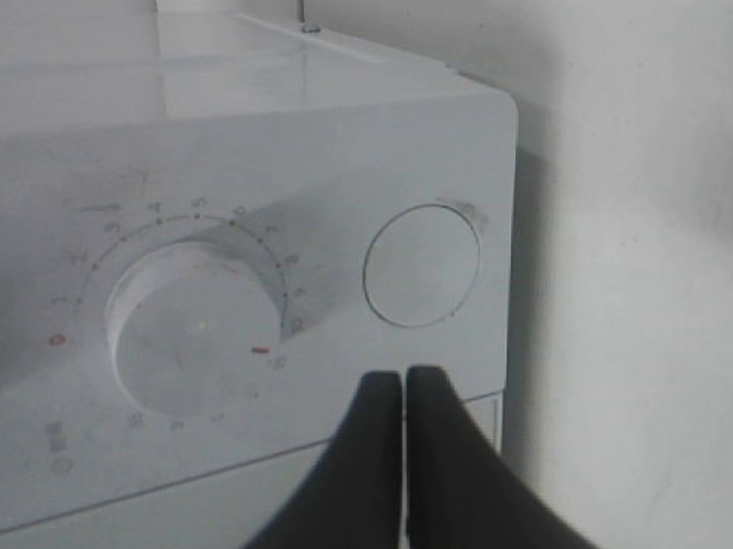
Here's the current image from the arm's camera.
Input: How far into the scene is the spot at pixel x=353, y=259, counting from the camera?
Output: roughly 19.1 cm
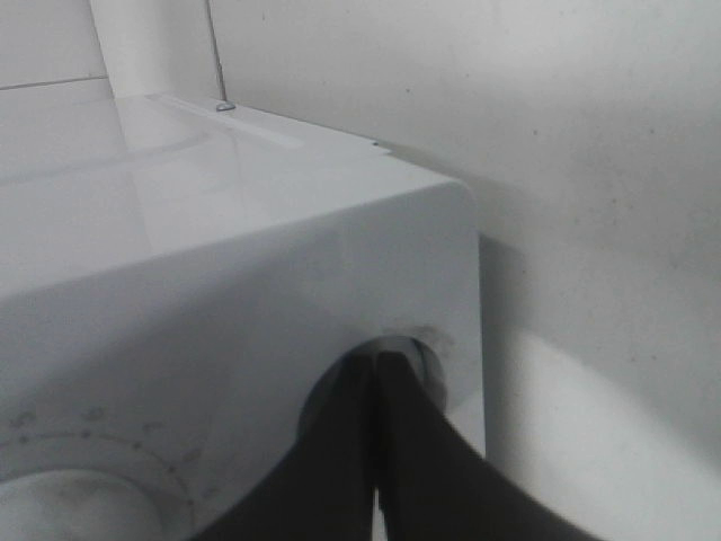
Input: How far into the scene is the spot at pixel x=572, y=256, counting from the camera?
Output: roughly 11.6 cm
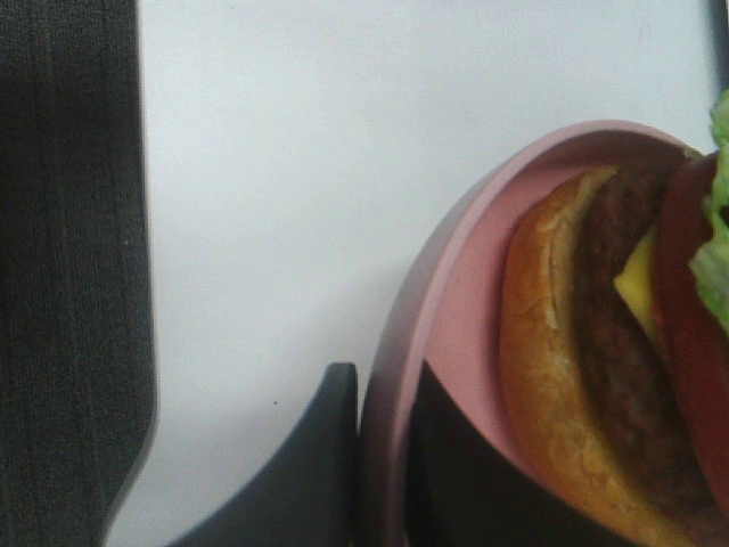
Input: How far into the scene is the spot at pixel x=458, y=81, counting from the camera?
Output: roughly 28.4 cm
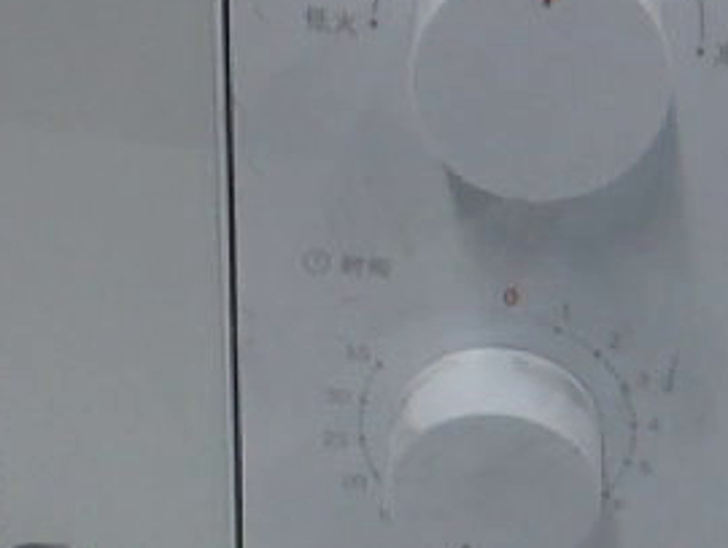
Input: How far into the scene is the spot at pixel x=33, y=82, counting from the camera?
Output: roughly 21.3 cm
